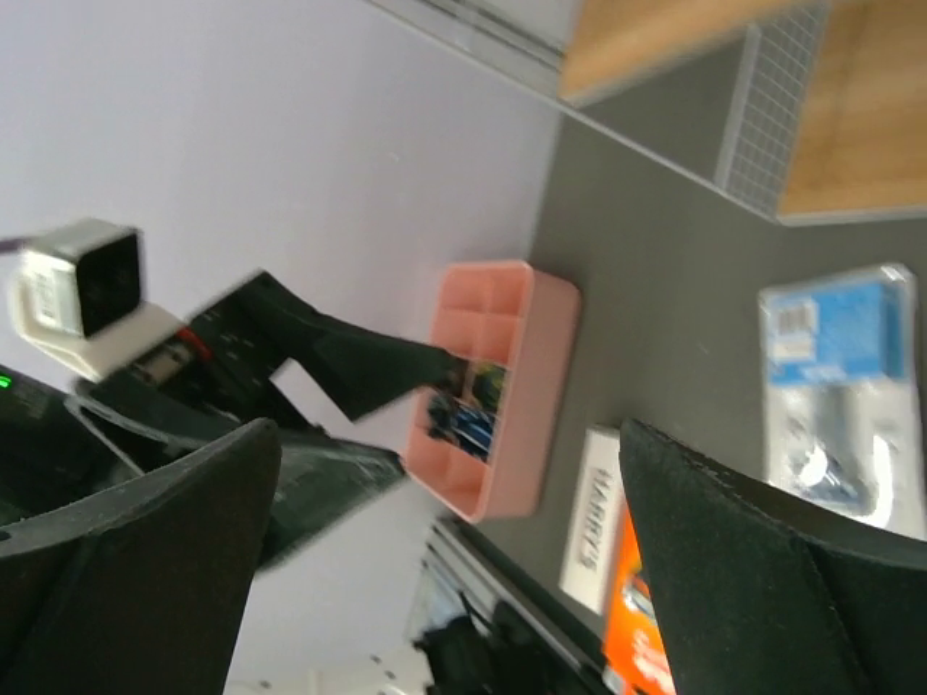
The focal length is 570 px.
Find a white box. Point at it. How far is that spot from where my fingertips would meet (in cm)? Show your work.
Where the fingertips would meet: pixel (449, 429), depth ≈ 14.9 cm
White box: pixel (587, 571), depth ≈ 54.8 cm
Forward = object depth - fingertip depth = 54.8 - 14.9 = 39.9 cm
Right of the fingertips ≈ 12.4 cm
Down from the fingertips ≈ 19.2 cm
Distance = √(forward² + right² + down²) = √(39.9² + 12.4² + 19.2²) = 46.0 cm
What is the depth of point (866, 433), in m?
0.387
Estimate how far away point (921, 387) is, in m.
0.365
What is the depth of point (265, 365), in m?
0.293
